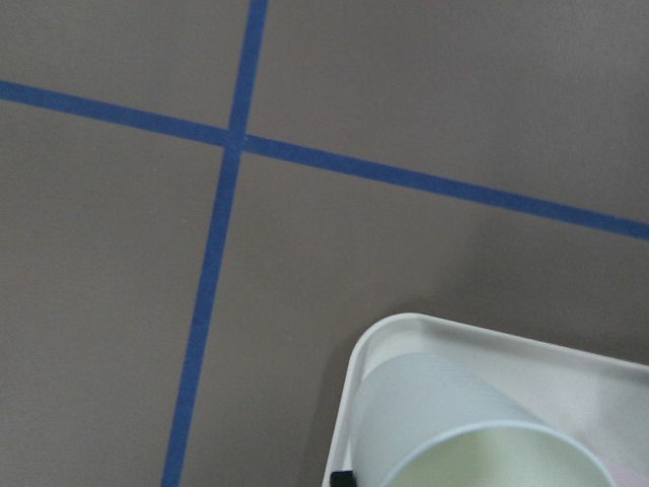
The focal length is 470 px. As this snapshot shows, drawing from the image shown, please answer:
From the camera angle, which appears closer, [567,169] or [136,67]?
[136,67]

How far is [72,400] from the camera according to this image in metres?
0.254

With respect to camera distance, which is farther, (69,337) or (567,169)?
(567,169)

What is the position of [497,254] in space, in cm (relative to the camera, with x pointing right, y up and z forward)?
(10.2, -0.5, 27.8)

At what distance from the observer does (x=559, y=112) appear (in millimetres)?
282

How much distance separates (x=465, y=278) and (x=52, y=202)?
234 millimetres

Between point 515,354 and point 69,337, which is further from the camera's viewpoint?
point 515,354

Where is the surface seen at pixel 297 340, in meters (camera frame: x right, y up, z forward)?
(-0.015, -0.053, 0.266)

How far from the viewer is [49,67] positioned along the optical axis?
25.3 centimetres

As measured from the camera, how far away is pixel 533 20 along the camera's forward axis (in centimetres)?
28.0

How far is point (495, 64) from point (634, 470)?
25.9 centimetres

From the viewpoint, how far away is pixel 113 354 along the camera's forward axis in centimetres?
25.6

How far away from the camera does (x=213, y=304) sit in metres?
0.262

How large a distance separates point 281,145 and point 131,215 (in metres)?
0.091

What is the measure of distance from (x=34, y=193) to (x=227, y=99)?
4.52 inches

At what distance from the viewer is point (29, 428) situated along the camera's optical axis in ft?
0.826

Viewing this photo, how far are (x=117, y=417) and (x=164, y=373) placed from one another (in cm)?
3.4

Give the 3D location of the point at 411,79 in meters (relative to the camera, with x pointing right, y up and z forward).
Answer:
(0.050, 0.096, 0.273)

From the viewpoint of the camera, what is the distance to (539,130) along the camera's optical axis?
28.1 centimetres

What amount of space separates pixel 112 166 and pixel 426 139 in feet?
0.579

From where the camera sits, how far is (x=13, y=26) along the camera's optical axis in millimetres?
250
